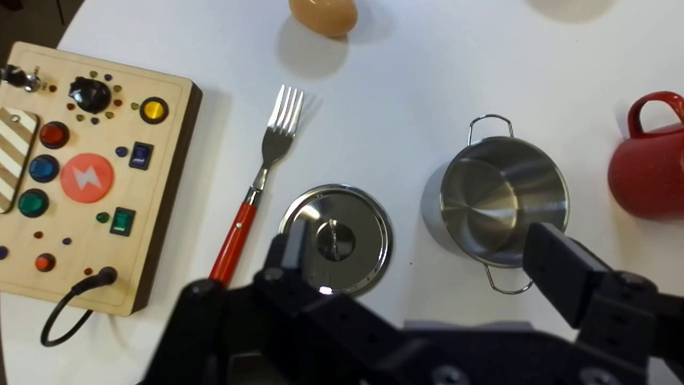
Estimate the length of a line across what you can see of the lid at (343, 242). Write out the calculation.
Actual span ≈ 9.6 cm
Endpoints: (313, 188), (367, 285)
Apparent span = √((367 − 313)² + (285 − 188)²) = 111 px
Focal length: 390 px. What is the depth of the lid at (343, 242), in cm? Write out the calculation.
Depth = focal length × actual span ÷ apparent span = 390 × 9.6 ÷ 111 = 33.7 cm
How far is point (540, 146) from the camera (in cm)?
35.8
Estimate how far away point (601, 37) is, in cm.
37.2
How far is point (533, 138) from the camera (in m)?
0.359
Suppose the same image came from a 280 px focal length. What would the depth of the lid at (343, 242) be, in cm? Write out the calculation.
Depth = focal length × actual span ÷ apparent span = 280 × 9.6 ÷ 111 = 24.2 cm
